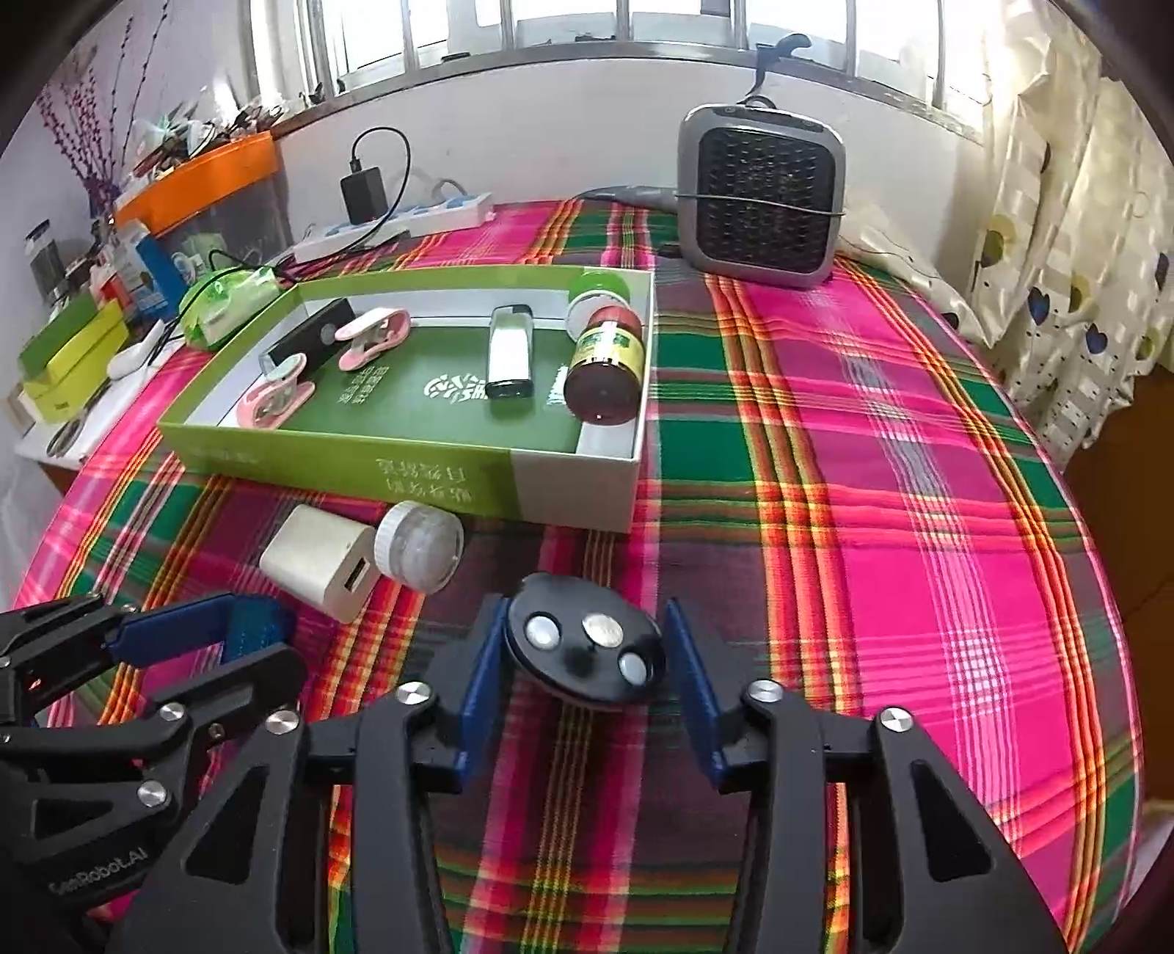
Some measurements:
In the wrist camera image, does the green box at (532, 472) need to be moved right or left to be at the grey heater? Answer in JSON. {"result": "right"}
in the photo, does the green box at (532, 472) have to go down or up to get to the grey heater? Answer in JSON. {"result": "up"}
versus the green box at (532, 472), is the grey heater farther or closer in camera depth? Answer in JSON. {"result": "farther"}
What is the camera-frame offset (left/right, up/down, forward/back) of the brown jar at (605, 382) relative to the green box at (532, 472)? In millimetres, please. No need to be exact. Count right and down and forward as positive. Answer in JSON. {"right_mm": 23, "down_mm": -36, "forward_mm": 36}
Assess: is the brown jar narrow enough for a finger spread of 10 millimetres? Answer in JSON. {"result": false}
